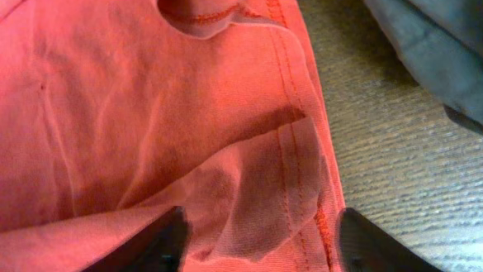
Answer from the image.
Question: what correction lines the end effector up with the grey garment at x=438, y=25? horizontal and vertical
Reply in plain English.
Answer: Relative to where the gripper currently aims, the grey garment at x=438, y=25 lies 4.6 cm to the right and 6.5 cm up.

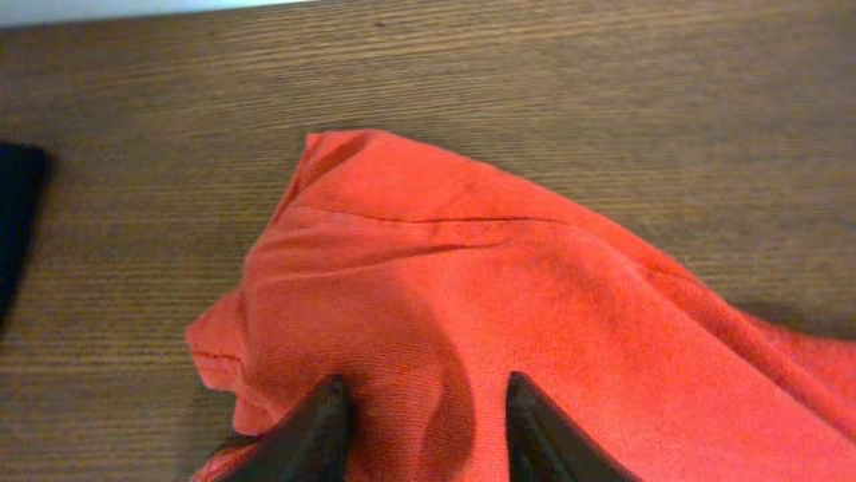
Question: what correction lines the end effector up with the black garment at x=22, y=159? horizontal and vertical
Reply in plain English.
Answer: Relative to where the gripper currently aims, the black garment at x=22, y=159 lies 16.2 cm to the left and 2.6 cm up.

